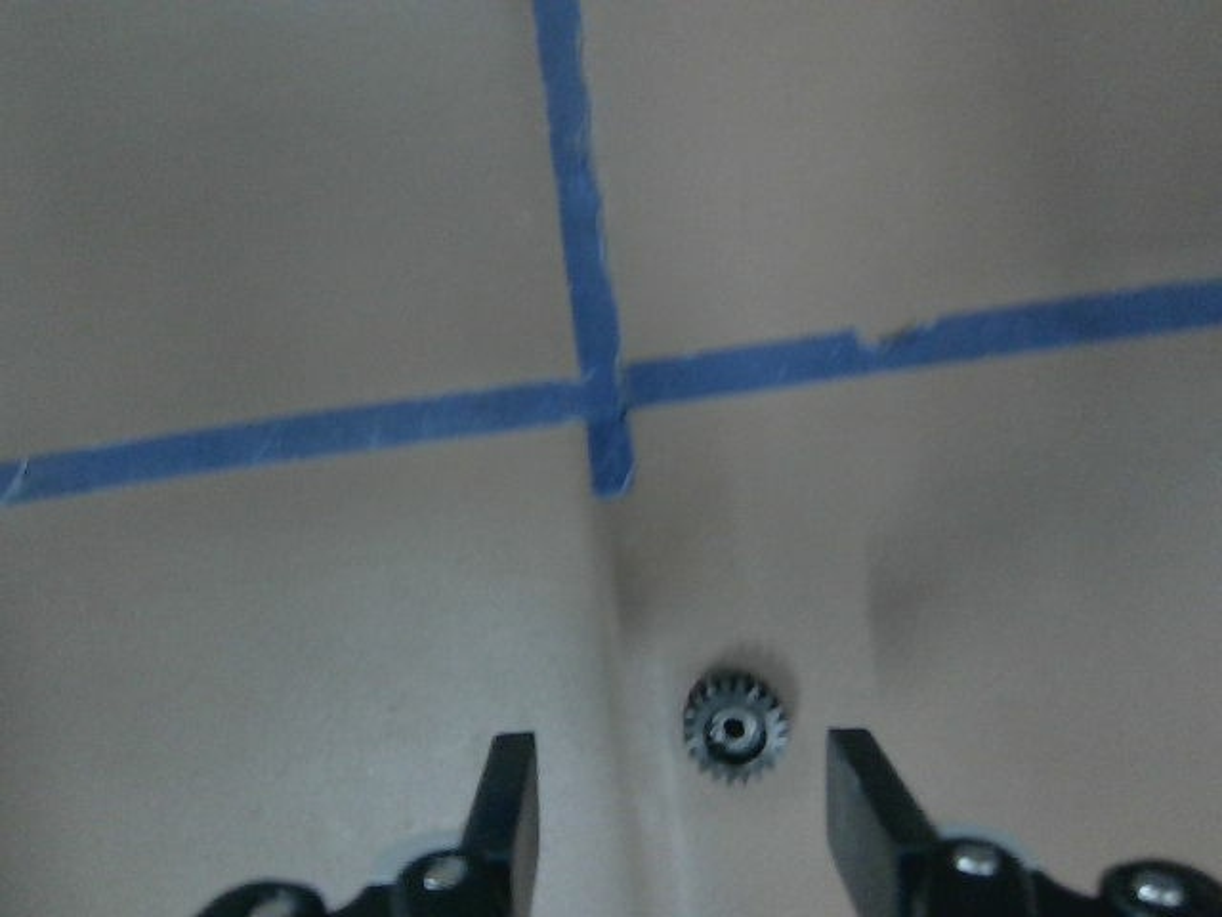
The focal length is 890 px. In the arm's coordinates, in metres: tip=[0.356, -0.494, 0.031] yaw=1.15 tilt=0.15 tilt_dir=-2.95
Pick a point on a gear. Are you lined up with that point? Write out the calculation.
Gear: pixel (736, 726)
Going straight down, the gripper lands at: (683, 724)
Gap right in the image ≈ 0.011 m
Gap up in the image ≈ 0.000 m
Image right, in the arm's axes = (cos(yaw), sin(yaw)) = (cos(1.15), sin(1.15)) = (0.408, 0.913)
Image up, in the arm's axes = (-sin(yaw), cos(yaw)) = (-0.913, 0.408)
Move = gap right * image right + gap up * image up = 0.011 * (0.408, 0.913) + 0.000 * (-0.913, 0.408) = (0.004, 0.010) m
New position = tip + move = (0.356, -0.494) + (0.004, 0.010) = (0.360, -0.484) m
Distance to move = sqrt(0.004^2 + 0.010^2) = 0.011 m
Lined up (within 0.02 m)? 0.011 < 0.02, so yes
